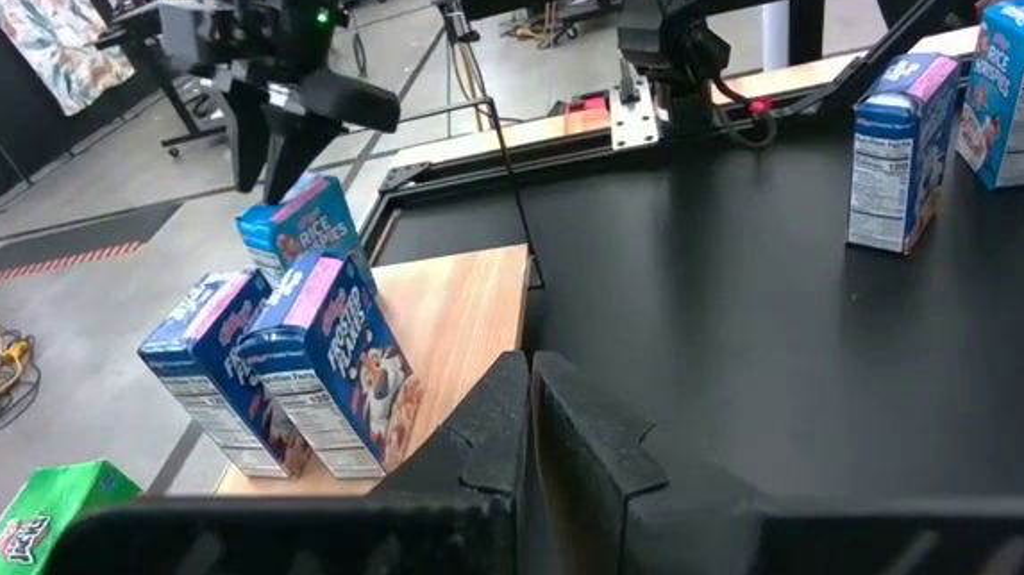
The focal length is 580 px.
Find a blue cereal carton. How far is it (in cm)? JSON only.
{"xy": [906, 116], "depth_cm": 36.2}
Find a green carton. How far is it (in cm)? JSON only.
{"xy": [68, 490], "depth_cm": 23.7}
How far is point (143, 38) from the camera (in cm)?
361.7
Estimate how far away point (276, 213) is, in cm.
40.1
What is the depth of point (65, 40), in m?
4.609
